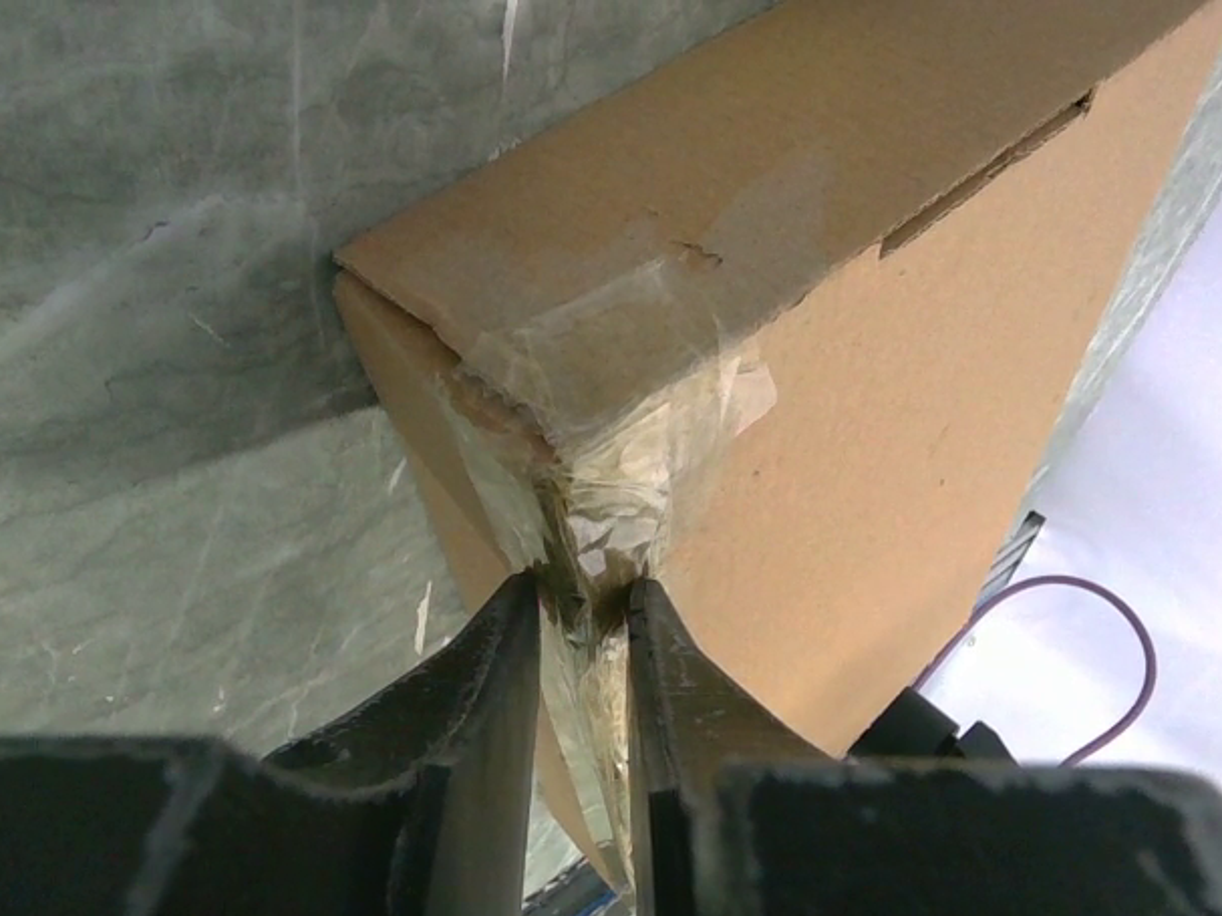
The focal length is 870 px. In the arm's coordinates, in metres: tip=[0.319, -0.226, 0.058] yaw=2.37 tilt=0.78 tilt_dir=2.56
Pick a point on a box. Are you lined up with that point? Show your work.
Box: at (725, 323)
Spot straight below the gripper: (446, 474)
Gap right in the image: about 0.017 m
Gap up in the image: about 0.051 m
Image right, in the arm's axes = (cos(yaw), sin(yaw)) = (cos(2.37), sin(2.37)) = (-0.717, 0.697)
Image up, in the arm's axes = (-sin(yaw), cos(yaw)) = (-0.697, -0.717)
Move = gap right * image right + gap up * image up = 0.017 * (-0.717, 0.697) + 0.051 * (-0.697, -0.717) = (-0.048, -0.025) m
New position = tip + move = (0.319, -0.226) + (-0.048, -0.025) = (0.271, -0.251) m
Length of the move = sqrt((-0.048)^2 + (-0.025)^2) = 0.054 m
Lined up (within 0.02 m)? 0.054 >= 0.02, so no
